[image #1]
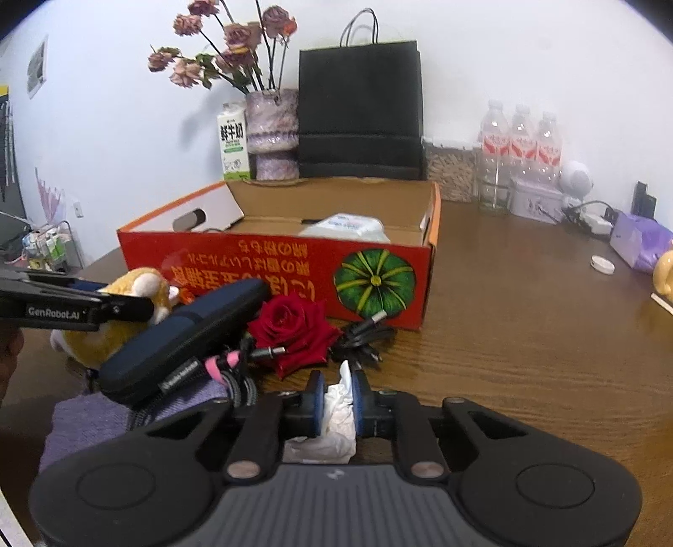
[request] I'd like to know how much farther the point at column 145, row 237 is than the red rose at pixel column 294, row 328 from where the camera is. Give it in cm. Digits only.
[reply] 7
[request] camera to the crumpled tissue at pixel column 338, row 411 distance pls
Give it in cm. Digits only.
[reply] 12
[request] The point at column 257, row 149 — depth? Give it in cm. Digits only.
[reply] 62
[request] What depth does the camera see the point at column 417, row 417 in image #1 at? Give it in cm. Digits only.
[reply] 8
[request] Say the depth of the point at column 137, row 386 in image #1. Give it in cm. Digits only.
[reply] 14
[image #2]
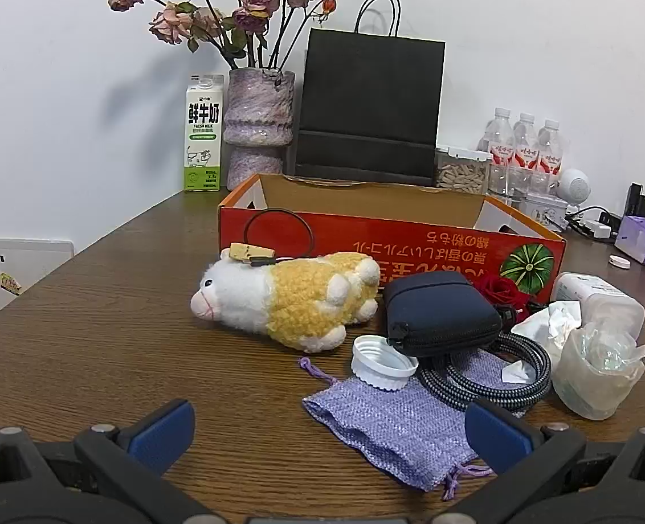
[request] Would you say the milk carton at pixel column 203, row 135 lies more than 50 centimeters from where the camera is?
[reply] yes
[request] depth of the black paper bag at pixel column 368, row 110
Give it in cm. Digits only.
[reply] 75
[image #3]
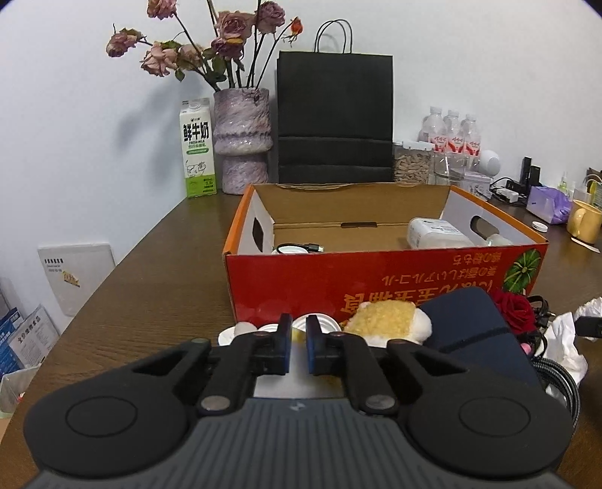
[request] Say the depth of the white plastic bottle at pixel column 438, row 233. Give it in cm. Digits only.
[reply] 29
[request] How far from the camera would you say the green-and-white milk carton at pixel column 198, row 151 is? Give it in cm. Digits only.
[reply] 58
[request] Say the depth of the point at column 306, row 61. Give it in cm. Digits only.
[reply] 50
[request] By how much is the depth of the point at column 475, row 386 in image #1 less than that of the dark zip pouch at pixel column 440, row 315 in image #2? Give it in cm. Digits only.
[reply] 6
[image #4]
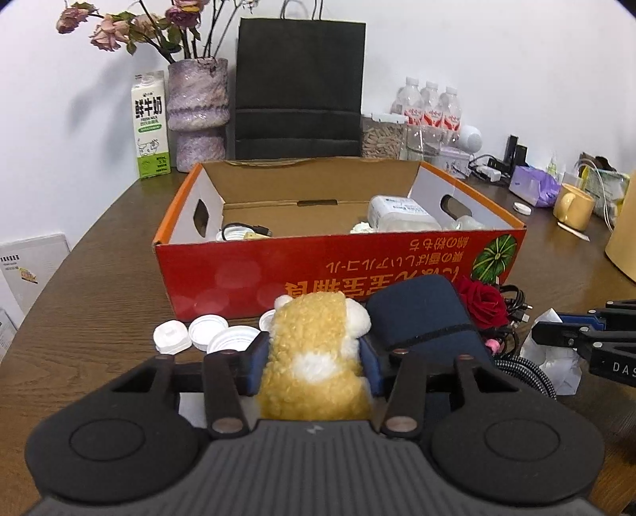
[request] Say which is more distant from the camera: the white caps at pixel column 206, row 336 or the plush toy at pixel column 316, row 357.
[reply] white caps
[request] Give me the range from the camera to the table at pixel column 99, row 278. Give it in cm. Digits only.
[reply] 26
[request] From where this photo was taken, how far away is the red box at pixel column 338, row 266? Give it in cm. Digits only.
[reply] 21
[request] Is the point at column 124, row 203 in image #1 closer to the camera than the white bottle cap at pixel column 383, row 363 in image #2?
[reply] no
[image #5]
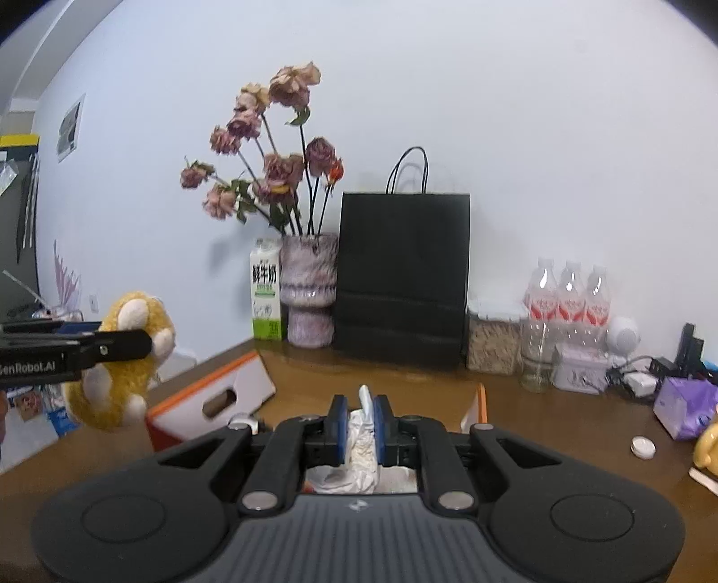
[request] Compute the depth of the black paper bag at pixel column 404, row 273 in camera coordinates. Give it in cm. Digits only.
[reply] 61
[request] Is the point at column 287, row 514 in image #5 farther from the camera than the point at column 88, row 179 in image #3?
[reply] no
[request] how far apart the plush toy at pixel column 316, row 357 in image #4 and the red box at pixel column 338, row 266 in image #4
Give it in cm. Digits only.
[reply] 10
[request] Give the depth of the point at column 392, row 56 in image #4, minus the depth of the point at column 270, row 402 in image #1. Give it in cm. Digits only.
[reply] 50
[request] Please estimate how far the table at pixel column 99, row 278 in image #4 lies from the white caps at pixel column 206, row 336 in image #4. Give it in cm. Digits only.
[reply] 17
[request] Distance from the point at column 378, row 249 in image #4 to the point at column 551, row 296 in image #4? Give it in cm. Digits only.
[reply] 24
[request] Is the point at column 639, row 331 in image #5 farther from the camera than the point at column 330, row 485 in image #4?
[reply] yes
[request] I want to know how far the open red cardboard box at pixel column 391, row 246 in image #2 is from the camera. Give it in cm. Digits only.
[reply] 37
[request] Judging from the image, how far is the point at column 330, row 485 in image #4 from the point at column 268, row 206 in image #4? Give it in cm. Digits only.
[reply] 39
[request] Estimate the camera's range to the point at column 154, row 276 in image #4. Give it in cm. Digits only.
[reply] 27
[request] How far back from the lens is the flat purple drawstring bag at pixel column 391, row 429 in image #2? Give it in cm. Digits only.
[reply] 20
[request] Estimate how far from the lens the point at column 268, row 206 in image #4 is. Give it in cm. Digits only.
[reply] 41
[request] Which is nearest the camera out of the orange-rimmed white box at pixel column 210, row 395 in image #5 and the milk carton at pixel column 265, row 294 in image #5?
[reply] orange-rimmed white box
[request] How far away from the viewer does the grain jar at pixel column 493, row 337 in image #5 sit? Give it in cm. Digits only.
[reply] 58
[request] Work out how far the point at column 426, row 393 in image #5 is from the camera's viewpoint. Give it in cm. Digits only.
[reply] 42
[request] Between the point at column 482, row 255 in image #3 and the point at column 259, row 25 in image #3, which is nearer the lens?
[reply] point at column 482, row 255 in image #3
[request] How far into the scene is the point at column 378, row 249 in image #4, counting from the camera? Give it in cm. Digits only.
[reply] 21
